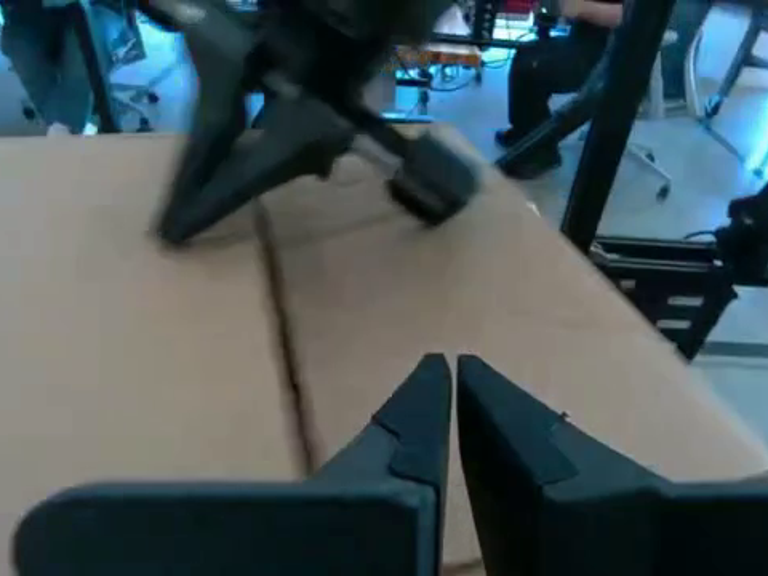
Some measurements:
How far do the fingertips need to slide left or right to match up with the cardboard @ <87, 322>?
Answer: Left 13.0 cm.
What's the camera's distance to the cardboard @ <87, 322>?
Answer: 19.1 cm.
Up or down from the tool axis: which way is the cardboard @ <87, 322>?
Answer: Down.
